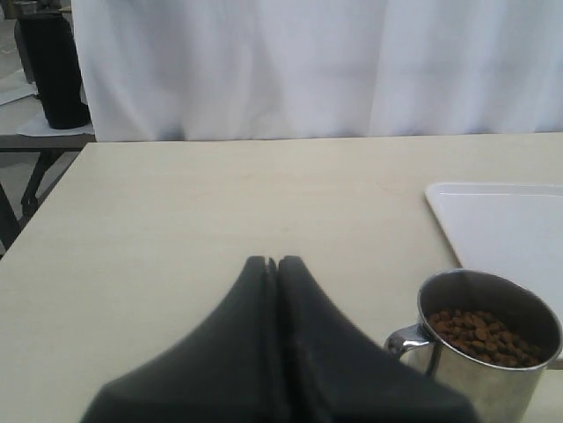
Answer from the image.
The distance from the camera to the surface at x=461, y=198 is 52 centimeters.
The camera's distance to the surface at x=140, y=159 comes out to 61 centimeters.
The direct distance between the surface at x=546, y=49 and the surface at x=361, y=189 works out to 35 centimeters.
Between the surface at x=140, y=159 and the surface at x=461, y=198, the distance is 42 centimeters.
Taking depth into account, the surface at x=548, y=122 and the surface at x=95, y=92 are 68 centimeters apart.
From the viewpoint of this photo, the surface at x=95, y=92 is 61 centimeters away.
